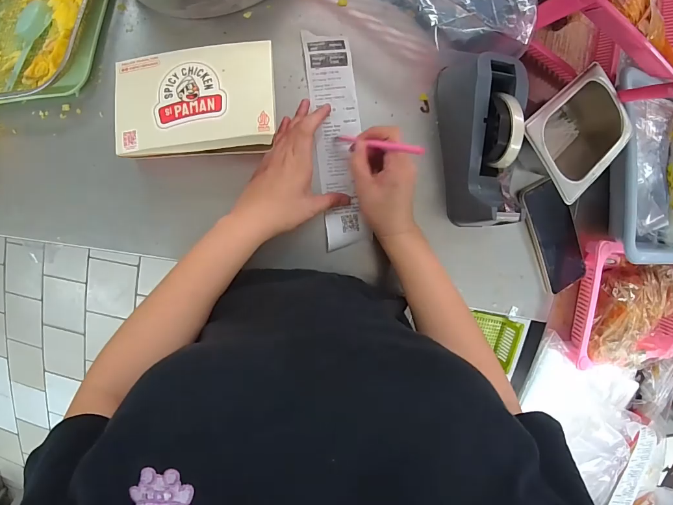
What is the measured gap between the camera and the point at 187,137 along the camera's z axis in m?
0.372

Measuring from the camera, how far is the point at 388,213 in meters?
0.419

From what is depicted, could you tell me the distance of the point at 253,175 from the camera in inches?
17.49

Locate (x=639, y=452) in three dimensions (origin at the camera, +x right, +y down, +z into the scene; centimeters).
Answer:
(54.4, 32.5, 48.3)

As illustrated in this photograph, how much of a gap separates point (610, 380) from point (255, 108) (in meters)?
0.689

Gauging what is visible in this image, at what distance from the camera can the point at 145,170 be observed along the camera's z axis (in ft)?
1.437

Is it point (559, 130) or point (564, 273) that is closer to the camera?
point (559, 130)

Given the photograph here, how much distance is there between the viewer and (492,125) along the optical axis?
1.317 ft

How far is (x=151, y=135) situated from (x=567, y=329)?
25.03 inches

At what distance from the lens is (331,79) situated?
0.446m

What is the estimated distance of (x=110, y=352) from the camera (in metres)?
0.298

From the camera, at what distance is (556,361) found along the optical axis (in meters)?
0.517

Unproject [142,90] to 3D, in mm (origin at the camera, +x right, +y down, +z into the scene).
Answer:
(-199, -176, 360)

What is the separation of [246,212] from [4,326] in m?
1.382

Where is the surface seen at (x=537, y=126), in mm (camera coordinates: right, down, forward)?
(223, -146, 391)

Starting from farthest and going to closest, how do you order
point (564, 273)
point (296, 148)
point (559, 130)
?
1. point (564, 273)
2. point (559, 130)
3. point (296, 148)

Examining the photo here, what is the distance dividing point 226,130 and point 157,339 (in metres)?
0.211

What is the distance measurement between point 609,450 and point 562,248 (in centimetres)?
34.9

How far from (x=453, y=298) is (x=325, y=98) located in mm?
269

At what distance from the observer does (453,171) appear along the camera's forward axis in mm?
466

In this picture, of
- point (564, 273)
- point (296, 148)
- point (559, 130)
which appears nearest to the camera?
point (296, 148)

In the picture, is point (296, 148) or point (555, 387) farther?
point (555, 387)
